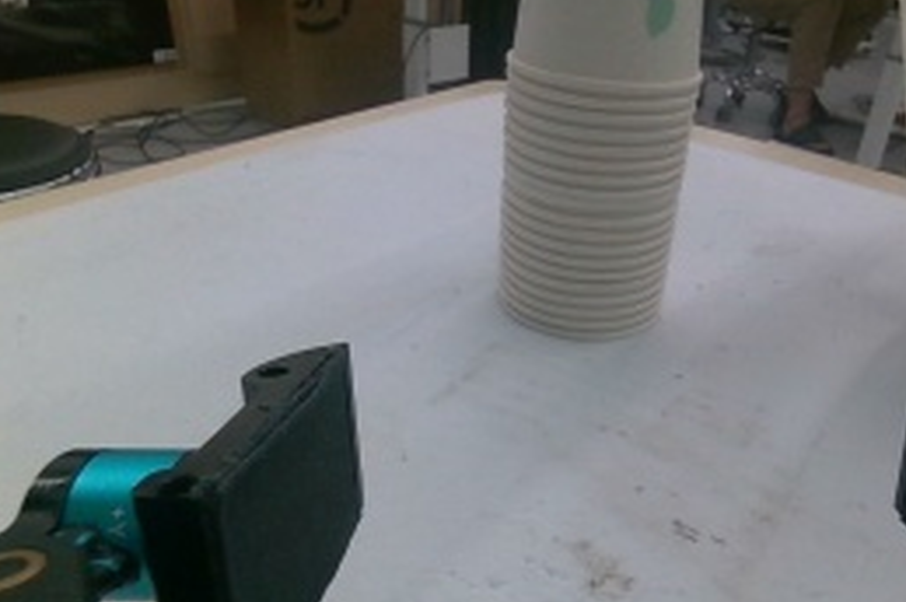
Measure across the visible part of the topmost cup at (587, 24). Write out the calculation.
Real size ≈ 6.3 cm
Edge pixels: (519, 24), (701, 24)
Size in the image = 701 - 519 = 182 px
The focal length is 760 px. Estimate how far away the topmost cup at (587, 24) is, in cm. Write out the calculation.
Depth = focal length * real size / size in the image = 760 * 6.3 / 182 = 26.3 cm
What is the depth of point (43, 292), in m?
0.303
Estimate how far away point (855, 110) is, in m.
3.163
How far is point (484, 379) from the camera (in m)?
0.280
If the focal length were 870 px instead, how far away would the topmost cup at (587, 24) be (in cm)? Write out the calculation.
Depth = focal length * real size / size in the image = 870 * 6.3 / 182 = 30.1 cm
